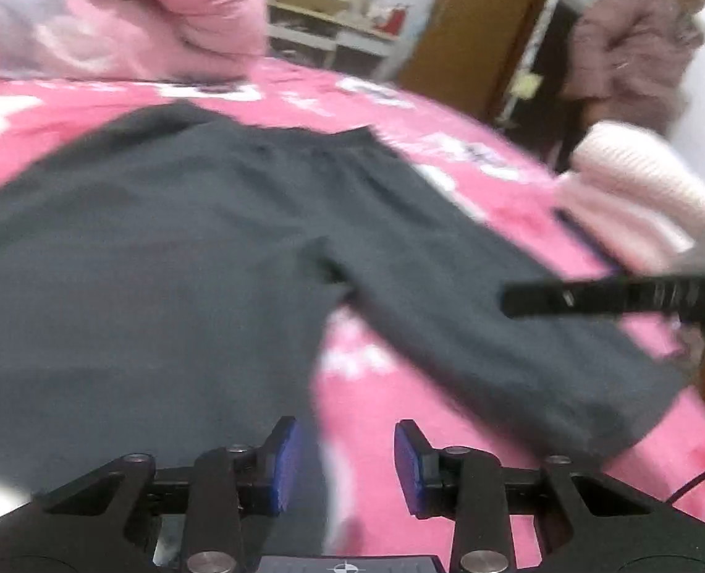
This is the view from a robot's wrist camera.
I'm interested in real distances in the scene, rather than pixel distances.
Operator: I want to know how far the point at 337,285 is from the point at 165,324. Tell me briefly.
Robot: Roughly 4.7 in.
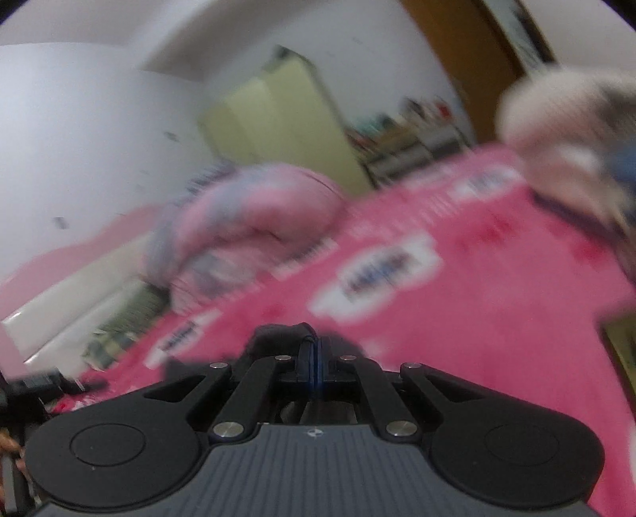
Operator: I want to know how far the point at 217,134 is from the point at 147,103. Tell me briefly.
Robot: Roughly 27.1 in.
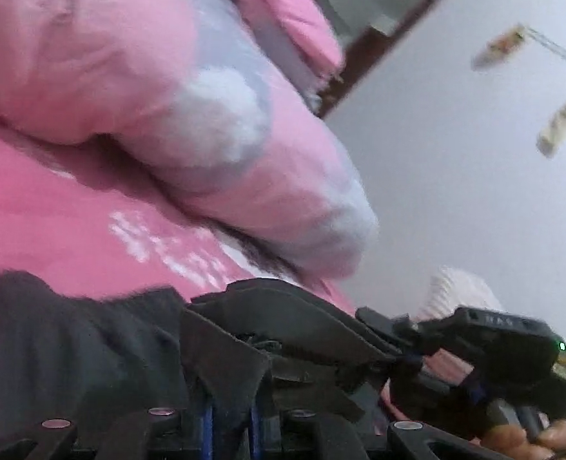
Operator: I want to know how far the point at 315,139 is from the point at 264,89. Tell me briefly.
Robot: Roughly 4.8 in.
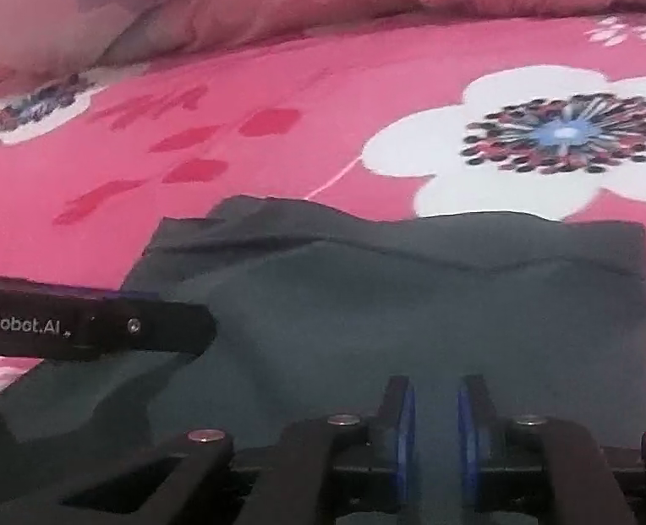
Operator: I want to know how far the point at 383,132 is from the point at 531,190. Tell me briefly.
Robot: Roughly 5.4 in.
